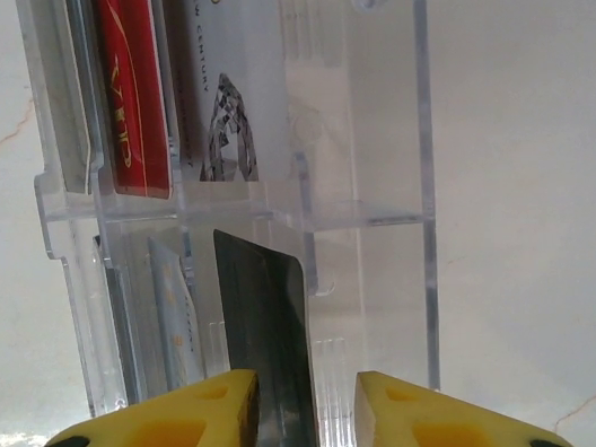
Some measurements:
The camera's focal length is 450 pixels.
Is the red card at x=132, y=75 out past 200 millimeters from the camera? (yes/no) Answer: No.
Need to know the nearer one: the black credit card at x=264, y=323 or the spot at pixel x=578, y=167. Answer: The black credit card at x=264, y=323.
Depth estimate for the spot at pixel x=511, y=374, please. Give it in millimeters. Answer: About 193 millimeters.
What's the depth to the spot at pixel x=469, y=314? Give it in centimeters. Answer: About 18.7 centimeters.
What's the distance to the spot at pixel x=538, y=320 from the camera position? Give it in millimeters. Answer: About 190 millimeters.
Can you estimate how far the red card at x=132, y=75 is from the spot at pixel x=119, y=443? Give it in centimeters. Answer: About 8.2 centimeters.
